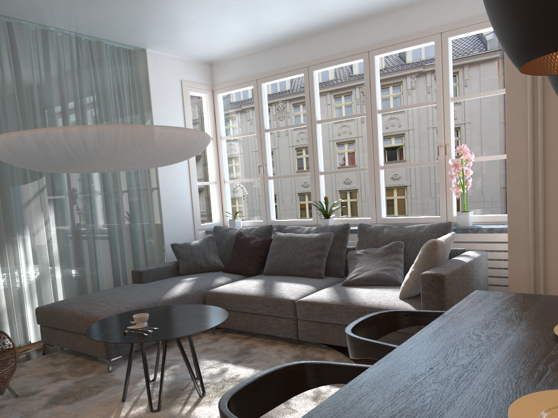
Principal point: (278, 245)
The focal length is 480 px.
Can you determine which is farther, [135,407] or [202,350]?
[202,350]

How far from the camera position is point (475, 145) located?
54.2m

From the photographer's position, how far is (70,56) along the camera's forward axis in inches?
172

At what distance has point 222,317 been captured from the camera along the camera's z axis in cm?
293

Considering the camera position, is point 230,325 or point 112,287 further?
point 112,287

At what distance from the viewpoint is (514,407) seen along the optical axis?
1.07m

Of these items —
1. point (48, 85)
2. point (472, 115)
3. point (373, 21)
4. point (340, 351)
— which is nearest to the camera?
point (340, 351)

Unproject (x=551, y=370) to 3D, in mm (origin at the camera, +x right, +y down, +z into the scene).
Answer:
(732, 339, 1296)

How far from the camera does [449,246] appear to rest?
131 inches

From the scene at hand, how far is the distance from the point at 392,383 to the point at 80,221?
3898mm

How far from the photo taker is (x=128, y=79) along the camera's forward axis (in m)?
4.88

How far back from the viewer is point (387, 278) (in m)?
3.64

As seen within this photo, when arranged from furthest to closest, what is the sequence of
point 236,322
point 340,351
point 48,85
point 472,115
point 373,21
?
1. point 472,115
2. point 373,21
3. point 48,85
4. point 236,322
5. point 340,351

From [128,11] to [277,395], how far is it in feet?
12.2

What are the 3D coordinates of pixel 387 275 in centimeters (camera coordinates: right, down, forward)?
(82, 23, 365)

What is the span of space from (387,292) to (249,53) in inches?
132

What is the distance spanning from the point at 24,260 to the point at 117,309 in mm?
1134

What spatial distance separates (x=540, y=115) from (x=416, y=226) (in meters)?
1.28

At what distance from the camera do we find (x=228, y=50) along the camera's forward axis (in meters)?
5.29

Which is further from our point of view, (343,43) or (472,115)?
(472,115)

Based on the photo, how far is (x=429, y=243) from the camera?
3098 millimetres

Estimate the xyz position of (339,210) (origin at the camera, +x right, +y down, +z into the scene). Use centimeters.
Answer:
(809, -468, 6470)

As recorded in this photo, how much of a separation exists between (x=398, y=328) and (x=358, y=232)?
7.32 feet
